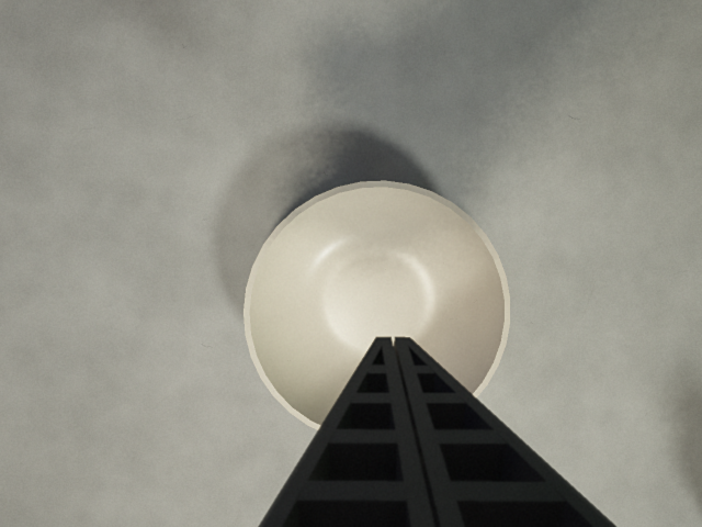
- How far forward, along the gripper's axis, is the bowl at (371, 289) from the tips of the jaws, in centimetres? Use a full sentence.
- For the fingertips to be even with the bowl at (371, 289), the arm must advance 11.3 cm.
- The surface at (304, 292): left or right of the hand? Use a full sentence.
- With respect to the fingers, the surface at (304, 292) is located on the left.
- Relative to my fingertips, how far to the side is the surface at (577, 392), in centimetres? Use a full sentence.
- Taken left-right from the claw, the surface at (577, 392) is located 12.8 cm to the right.
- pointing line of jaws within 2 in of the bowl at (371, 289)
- Yes.
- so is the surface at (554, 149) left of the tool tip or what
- No.
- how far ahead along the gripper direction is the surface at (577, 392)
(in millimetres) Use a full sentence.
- The axial distance from the jaws to the surface at (577, 392) is 106 mm.
